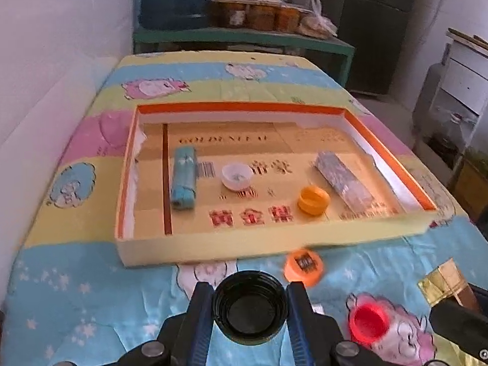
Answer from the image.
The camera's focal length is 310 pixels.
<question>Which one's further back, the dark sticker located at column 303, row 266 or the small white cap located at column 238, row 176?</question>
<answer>The small white cap</answer>
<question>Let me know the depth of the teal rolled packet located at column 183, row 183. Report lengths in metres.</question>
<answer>0.278 metres</answer>
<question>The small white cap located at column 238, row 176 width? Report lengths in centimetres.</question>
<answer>3.2 centimetres</answer>
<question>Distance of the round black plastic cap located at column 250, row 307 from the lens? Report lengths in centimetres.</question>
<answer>12.2 centimetres</answer>
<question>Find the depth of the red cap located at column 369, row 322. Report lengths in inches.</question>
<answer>8.2 inches</answer>
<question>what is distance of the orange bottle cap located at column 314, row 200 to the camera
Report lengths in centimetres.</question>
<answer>29.7 centimetres</answer>
